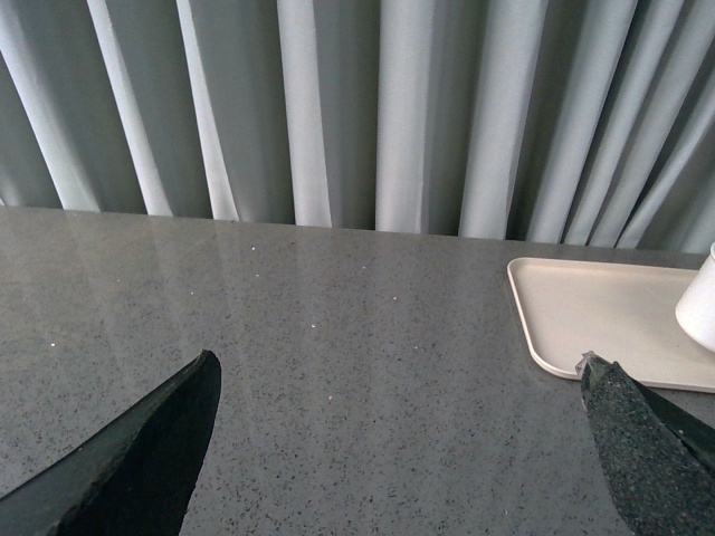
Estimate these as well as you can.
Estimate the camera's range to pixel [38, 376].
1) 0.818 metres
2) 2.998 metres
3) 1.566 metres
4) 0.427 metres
4
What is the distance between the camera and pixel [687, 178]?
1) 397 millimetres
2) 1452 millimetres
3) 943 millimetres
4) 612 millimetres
4
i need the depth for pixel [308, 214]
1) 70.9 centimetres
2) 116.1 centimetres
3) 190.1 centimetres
1
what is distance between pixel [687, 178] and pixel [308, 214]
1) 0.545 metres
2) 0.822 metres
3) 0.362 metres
1
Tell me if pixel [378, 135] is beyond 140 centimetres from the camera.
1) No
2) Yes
1
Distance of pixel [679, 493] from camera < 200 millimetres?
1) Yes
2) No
1
